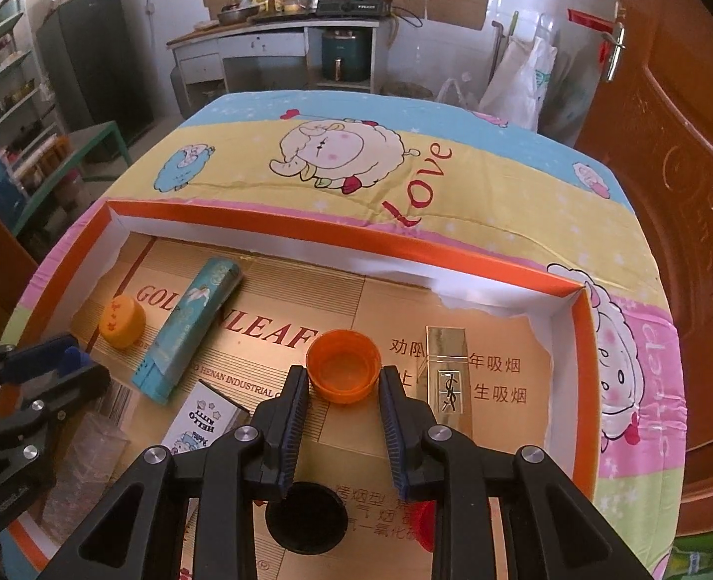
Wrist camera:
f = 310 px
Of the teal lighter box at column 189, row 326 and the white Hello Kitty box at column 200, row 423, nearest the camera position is the white Hello Kitty box.
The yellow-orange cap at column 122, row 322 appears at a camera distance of 12.5 centimeters.
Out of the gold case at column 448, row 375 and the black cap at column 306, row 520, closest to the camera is the black cap.
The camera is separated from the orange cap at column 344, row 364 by 12.3 centimeters.
